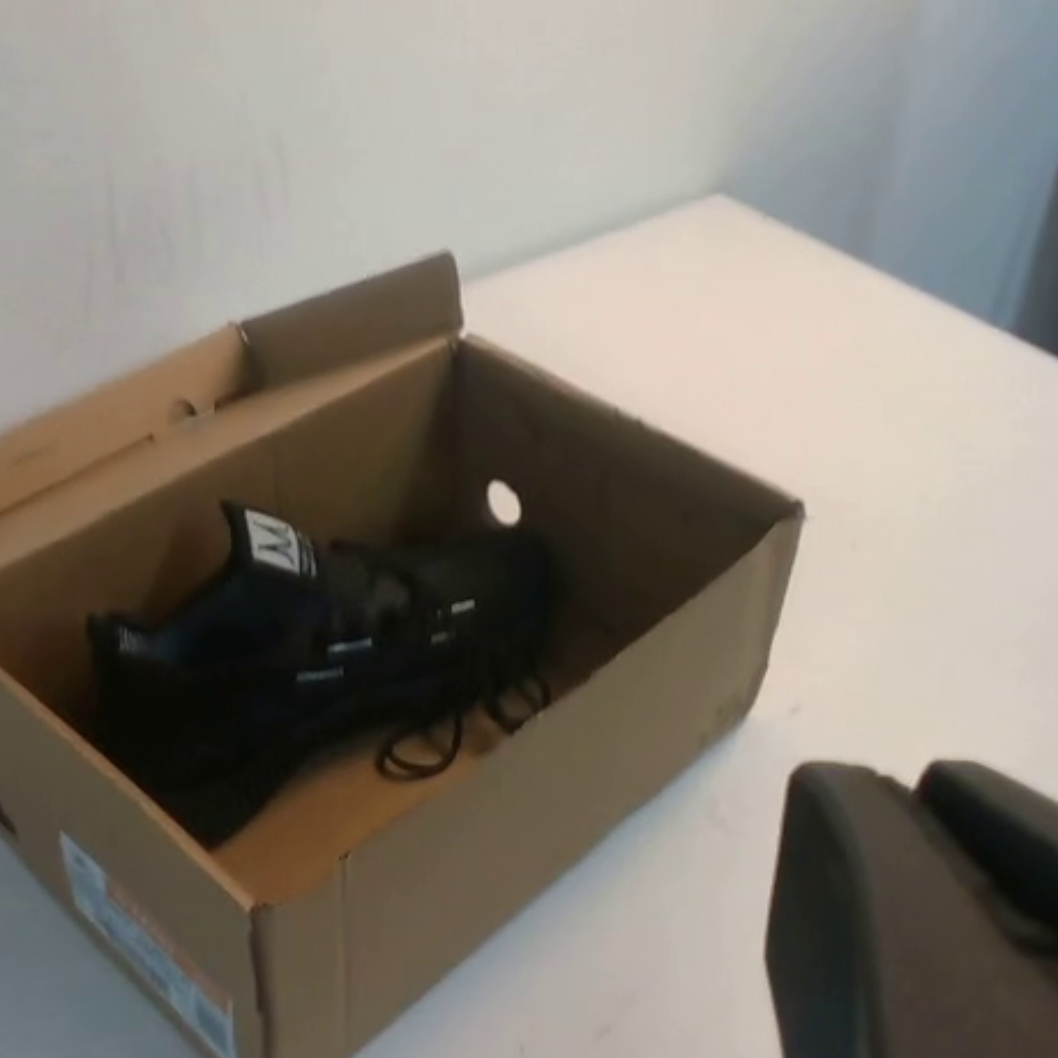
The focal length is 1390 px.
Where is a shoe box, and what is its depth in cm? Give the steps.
Position in the image: (344, 413)
Opposite edges: (11, 842), (555, 368)
Apparent size = sqrt((555 - 11)^2 + (842 - 368)^2) = 722 px
Real size ≈ 34.0 cm
Depth = focal length * real size / apparent size = 1390 * 34.0 / 722 = 65.5 cm
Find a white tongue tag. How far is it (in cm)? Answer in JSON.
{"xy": [277, 547], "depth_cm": 61.1}
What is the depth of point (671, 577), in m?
0.68
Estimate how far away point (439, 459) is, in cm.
74.7
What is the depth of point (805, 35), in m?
1.07
